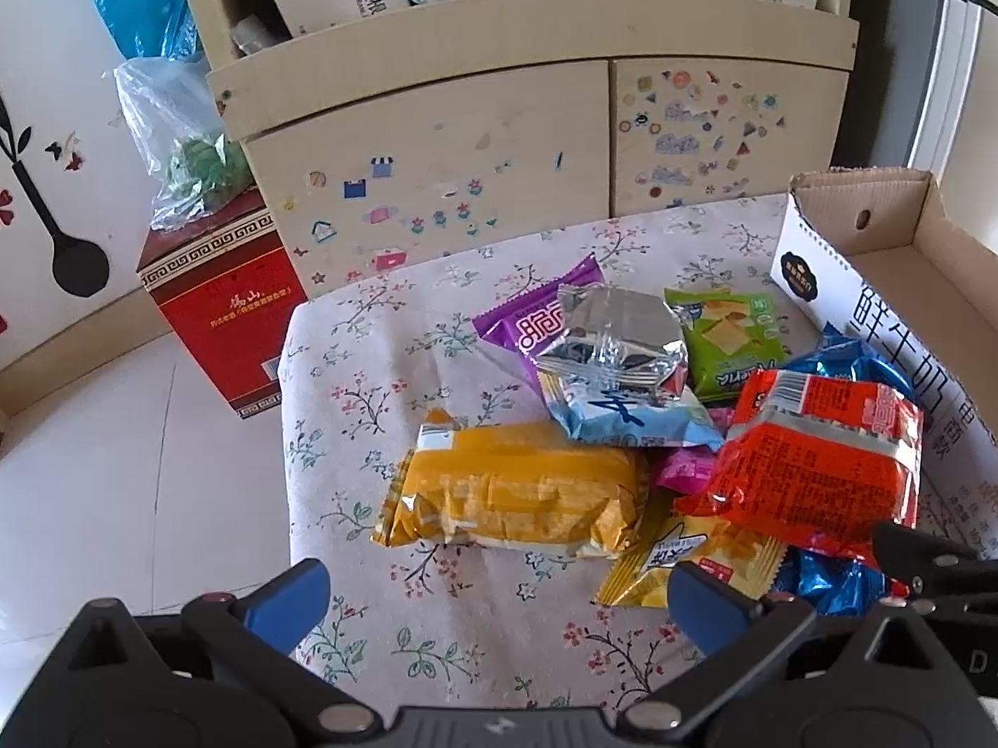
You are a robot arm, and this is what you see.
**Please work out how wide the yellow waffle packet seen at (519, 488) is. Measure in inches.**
That'd be about 2.2 in.

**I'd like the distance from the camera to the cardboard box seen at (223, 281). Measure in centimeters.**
It's 53.3 cm away.

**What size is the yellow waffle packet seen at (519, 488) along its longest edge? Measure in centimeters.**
Looks like 11.9 cm.

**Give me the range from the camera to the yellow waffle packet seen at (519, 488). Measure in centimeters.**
Around 22.6 cm.

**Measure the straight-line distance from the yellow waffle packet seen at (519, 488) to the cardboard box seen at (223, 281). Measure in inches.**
Roughly 19.6 in.

